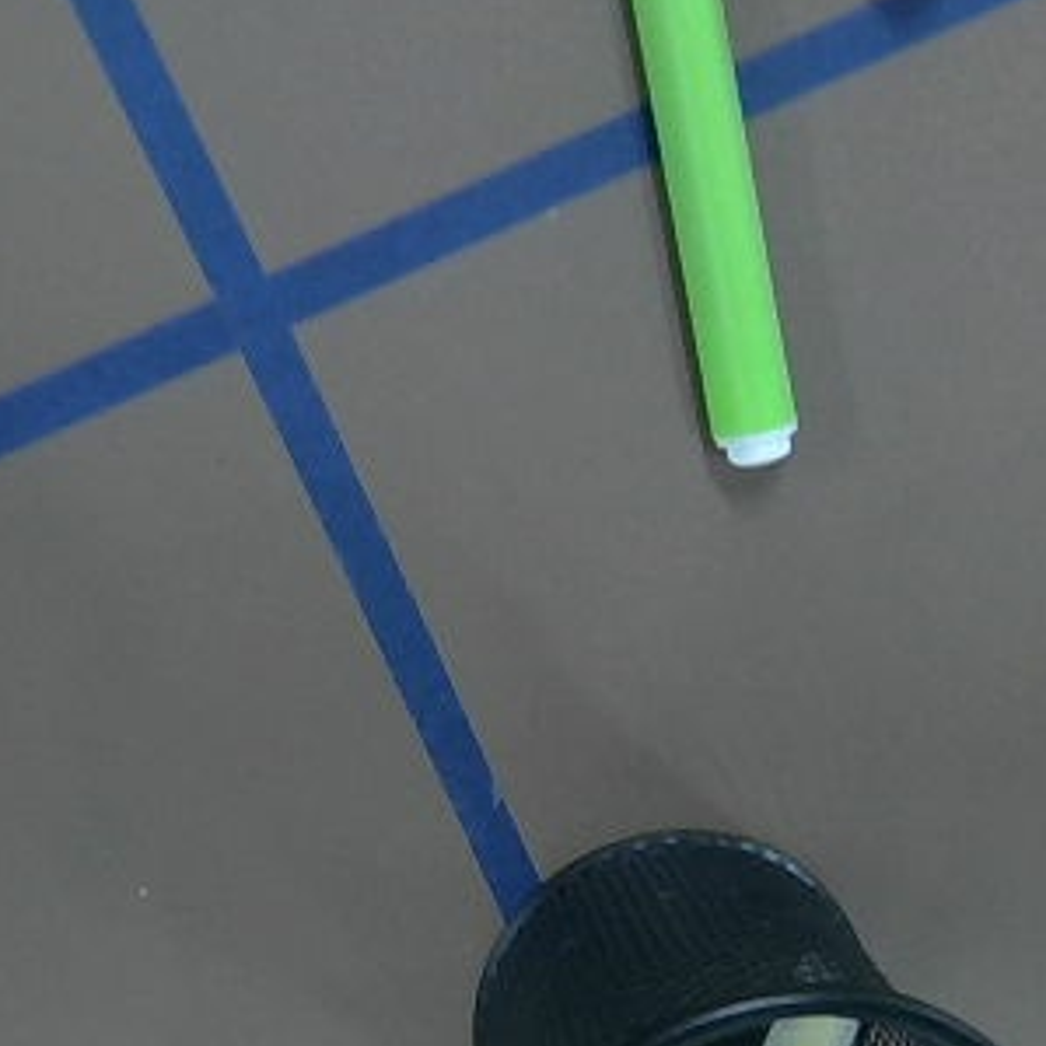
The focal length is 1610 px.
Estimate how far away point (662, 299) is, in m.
0.302
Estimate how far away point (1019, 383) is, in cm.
31.2
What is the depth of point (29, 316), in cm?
29.2
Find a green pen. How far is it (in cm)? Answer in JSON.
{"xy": [746, 418], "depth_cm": 29.5}
